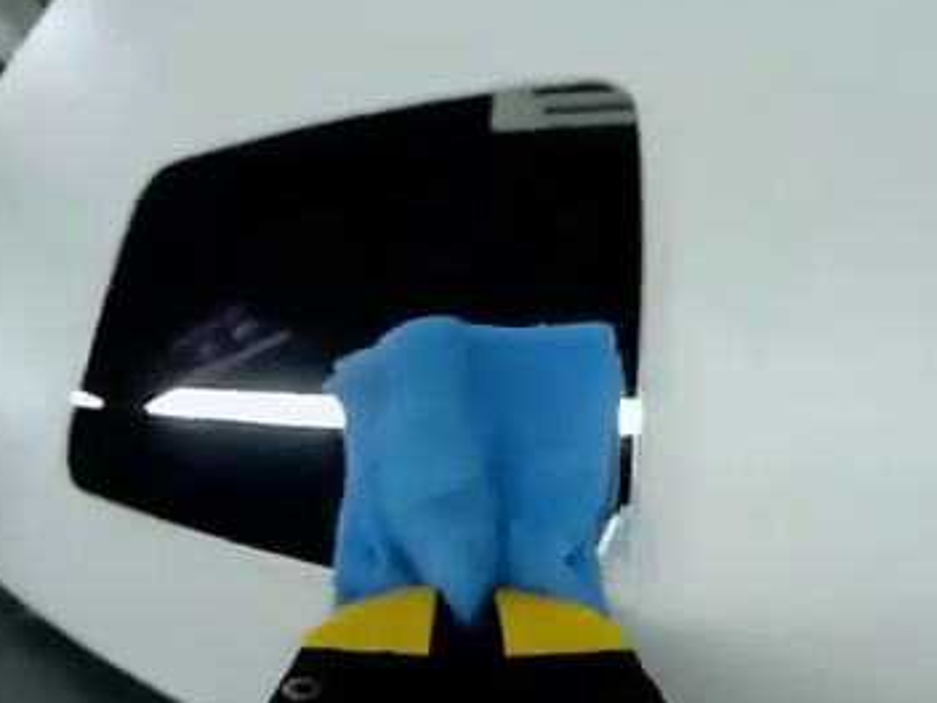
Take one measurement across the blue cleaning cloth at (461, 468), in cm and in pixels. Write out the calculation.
Actual size ~ 5.9 cm
Opposite edges: (348, 463), (614, 476)
Size in pixels = sqrt((614 - 348)**2 + (476 - 463)**2) = 266 px
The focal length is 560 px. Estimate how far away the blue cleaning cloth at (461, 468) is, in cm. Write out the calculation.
Distance from the camera = focal length * actual size / size in pixels = 560 * 5.9 / 266 = 12.4 cm
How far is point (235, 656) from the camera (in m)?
0.15
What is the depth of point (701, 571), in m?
0.12
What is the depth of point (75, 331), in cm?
24.3
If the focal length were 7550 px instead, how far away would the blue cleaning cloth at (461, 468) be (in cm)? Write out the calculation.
Distance from the camera = focal length * actual size / size in pixels = 7550 * 5.9 / 266 = 167.5 cm
